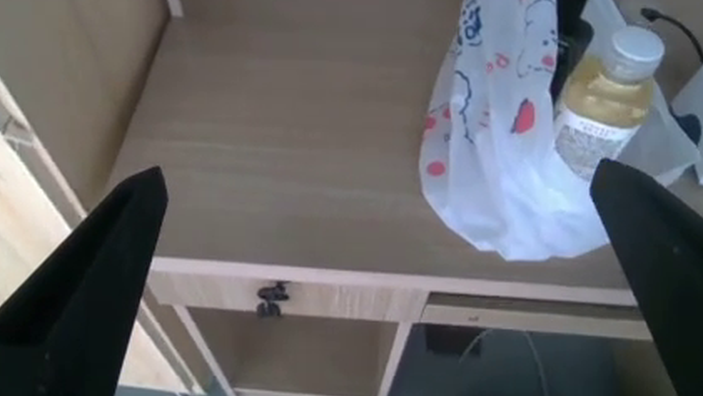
**Which of point x=20, y=238 and point x=503, y=376 is at the greater distance from the camera? Return JSON.**
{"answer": "point x=503, y=376"}

**Answer this for the image: point x=628, y=321 closer to the camera than point x=42, y=76? Return JSON.**
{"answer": false}

**Guess how far point x=436, y=106 is from the lens. Give it in mm. Roughly is fine. Return JSON.**
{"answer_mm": 540}

**For point x=475, y=388 and point x=373, y=211, which is farther from the camera? Return JSON.**
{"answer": "point x=475, y=388"}

**What distance is there between point x=628, y=321 and point x=373, y=211 in mm? Roughly is fine. Return JSON.**
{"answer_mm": 279}

